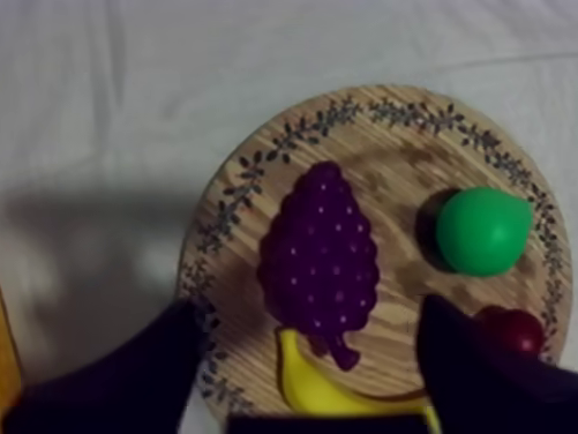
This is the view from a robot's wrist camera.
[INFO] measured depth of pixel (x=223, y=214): 12.2 inches
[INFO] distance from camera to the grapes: 10.8 inches
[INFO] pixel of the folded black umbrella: folded black umbrella not visible
